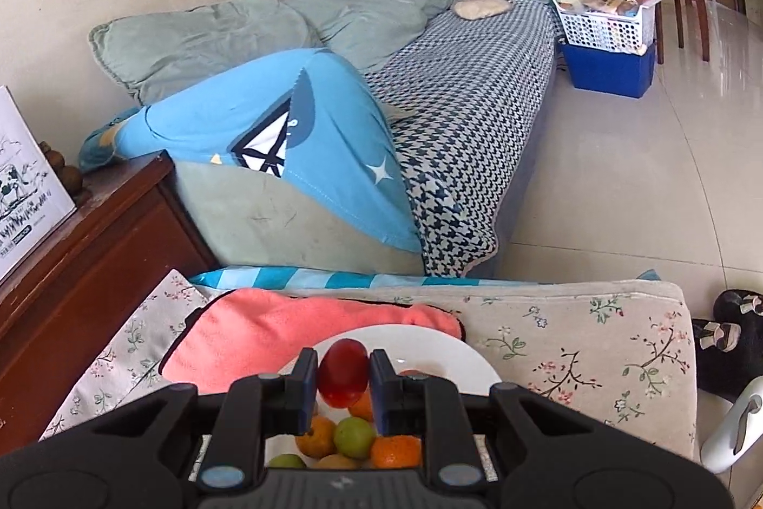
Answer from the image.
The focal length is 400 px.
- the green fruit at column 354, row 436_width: 2.7cm.
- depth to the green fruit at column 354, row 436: 24.8cm.
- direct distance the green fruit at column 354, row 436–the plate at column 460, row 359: 9.8cm.
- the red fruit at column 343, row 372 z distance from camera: 12.9cm.
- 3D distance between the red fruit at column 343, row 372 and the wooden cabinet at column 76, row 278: 42.7cm.
